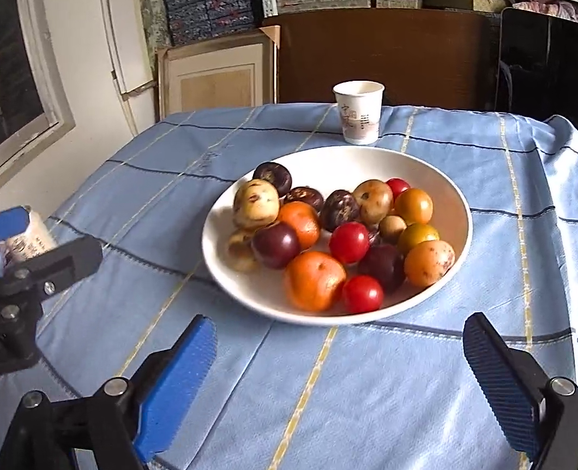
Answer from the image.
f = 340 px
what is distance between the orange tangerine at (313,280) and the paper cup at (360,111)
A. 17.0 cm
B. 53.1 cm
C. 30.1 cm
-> C. 30.1 cm
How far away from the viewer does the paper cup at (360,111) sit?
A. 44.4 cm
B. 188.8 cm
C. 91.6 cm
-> A. 44.4 cm
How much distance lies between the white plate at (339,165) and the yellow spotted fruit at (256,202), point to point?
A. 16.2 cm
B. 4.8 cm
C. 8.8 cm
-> A. 16.2 cm
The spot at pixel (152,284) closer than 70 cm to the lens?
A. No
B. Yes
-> B. Yes
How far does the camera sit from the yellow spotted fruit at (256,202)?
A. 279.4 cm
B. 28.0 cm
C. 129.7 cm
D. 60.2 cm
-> B. 28.0 cm
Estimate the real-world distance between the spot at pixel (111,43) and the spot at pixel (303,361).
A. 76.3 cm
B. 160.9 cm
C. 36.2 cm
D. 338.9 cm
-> B. 160.9 cm
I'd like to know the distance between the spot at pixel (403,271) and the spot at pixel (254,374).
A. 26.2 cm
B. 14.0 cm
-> B. 14.0 cm
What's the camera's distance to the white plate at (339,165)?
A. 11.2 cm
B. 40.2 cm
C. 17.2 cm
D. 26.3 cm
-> B. 40.2 cm
